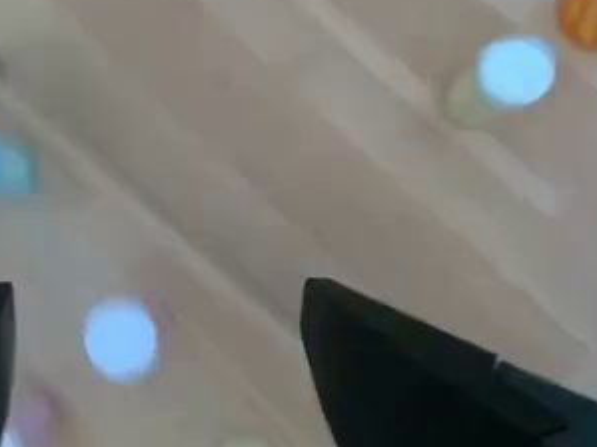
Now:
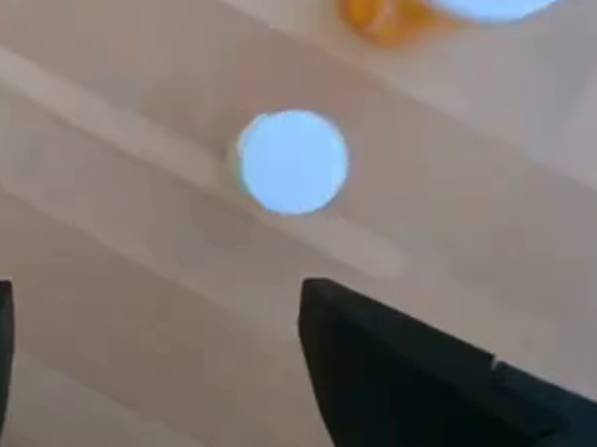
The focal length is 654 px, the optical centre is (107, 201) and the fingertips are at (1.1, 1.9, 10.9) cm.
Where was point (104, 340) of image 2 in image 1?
[317, 200]
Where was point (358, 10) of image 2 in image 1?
[570, 20]
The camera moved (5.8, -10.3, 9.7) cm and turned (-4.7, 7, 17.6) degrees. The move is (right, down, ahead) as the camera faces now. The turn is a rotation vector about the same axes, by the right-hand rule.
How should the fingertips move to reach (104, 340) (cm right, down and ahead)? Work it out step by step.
Match in image 1: (317, 200)
Lens distortion: small
Without the rotation = (317, 200) rotated by (4.7, -7, -17.6) degrees = (216, 98)
Disparity in y = 98 − 340 = -242 px
Pixels from centre = 98 − 201 = -103 px
Depth = (focal length × move down − pixels from centre × move ahead) / disparity = (654 × (-10.3) − (-103) × 9.7) / (-242) = (-6736.2 − (-999.1)) / (-242) = -5737.1 / (-242) = 23.7 cm
Right of the camera = (x − centre x) × depth / focal length = (104 − 107) × 23.7 / 654 = -0.1 cm
Down from the camera = (y − centre y) × depth / focal length = (340 − 201) × 23.7 / 654 = 5.0 cm
From the fingertips = (right, down, depth) − fingertips = (-0.1, 5.0, 23.7) − (1.1, 1.9, 10.9) = (-1.2, 3.1, 12.8) cm
If I closed now, would that point be between the fingertips? no
